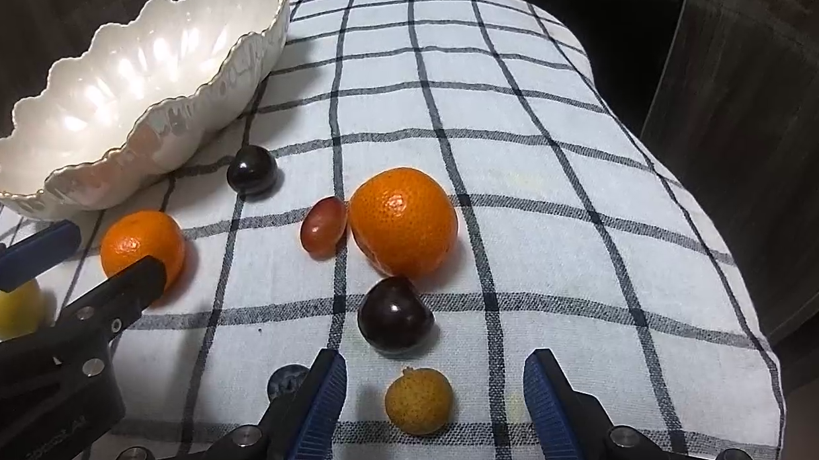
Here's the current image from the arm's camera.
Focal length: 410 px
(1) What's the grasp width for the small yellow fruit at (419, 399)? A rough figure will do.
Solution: It measures about 0.02 m.
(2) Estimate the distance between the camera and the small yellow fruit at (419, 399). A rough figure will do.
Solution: 0.12 m.
